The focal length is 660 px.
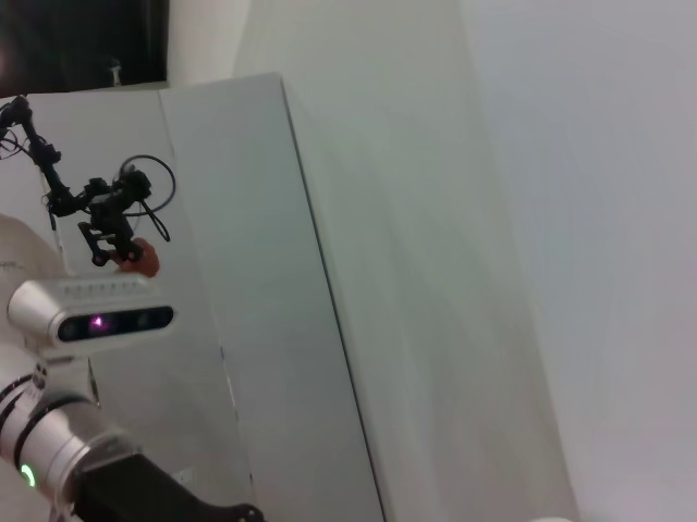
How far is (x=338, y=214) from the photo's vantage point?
161.1cm

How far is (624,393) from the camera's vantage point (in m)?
0.662

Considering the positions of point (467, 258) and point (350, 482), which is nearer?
point (467, 258)

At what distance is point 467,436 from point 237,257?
818mm

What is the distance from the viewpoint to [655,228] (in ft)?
1.910

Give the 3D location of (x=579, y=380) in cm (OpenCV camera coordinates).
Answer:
(24.4, 12.7, 72.3)

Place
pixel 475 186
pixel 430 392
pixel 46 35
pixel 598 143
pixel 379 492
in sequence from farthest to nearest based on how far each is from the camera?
pixel 46 35 → pixel 379 492 → pixel 430 392 → pixel 475 186 → pixel 598 143

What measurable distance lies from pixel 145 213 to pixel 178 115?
28.7cm

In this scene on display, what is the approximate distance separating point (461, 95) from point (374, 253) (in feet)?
1.646

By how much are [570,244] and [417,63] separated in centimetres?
57.4

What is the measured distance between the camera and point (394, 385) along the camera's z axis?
4.865 ft

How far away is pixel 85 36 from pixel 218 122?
3.081m

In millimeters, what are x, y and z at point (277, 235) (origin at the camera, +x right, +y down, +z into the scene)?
(-210, -75, 1767)

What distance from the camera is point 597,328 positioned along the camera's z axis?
0.679 metres

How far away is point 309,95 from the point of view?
165.7 centimetres

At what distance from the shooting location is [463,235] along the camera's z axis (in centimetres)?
110.7

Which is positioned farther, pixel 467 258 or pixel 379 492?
pixel 379 492

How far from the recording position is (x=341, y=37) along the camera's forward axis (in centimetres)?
142.6

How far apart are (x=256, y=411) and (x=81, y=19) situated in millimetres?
3539

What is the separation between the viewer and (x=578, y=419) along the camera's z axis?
739 millimetres

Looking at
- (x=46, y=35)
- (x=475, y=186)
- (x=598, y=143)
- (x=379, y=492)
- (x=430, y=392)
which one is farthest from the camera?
(x=46, y=35)

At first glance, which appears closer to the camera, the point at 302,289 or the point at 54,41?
the point at 302,289

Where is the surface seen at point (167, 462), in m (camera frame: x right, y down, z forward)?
(-0.491, 0.522, 1.737)
